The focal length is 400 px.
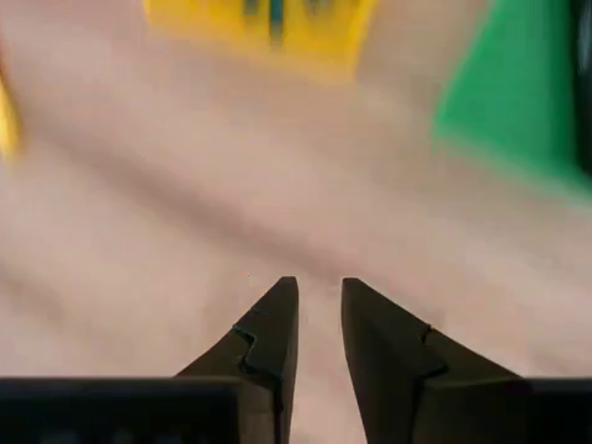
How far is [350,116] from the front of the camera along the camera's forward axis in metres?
0.245

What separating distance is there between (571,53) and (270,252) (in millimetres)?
203

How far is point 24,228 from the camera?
311 mm

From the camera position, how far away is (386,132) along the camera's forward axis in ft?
0.794

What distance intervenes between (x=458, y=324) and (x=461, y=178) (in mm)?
91

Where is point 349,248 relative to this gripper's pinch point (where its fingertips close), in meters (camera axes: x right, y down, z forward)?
(0.027, -0.002, 0.149)

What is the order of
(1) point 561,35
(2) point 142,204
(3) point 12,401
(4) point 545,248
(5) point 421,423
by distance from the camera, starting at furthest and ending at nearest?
(2) point 142,204 → (4) point 545,248 → (1) point 561,35 → (5) point 421,423 → (3) point 12,401

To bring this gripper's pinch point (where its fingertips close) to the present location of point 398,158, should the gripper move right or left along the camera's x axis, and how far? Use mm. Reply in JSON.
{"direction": "right", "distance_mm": 54}

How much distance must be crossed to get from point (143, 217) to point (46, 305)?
0.403ft

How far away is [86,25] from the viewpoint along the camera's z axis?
10.61 inches

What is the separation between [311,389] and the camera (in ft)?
0.922

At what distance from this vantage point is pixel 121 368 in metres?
0.314

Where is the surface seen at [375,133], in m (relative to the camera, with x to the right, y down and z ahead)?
(0.048, -0.053, 0.243)

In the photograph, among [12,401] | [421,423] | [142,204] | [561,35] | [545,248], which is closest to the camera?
[12,401]

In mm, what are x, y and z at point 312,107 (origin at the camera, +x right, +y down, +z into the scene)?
(10, -70, 248)

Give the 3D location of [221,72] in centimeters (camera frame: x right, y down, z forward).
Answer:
(-4.8, -9.6, 25.6)

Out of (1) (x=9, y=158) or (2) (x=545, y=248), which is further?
(1) (x=9, y=158)

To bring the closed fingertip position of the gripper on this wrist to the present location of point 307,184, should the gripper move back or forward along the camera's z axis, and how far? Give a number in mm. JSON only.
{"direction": "forward", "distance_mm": 148}

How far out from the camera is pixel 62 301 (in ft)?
1.035

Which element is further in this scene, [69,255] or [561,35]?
[69,255]

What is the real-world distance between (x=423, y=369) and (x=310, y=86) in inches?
8.37

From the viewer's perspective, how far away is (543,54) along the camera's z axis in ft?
0.708

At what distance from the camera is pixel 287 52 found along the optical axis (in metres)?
0.246

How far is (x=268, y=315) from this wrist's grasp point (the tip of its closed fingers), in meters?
0.031

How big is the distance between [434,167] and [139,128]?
19.6 centimetres

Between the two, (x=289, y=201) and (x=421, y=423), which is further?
(x=289, y=201)

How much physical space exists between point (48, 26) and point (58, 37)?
0.43 inches
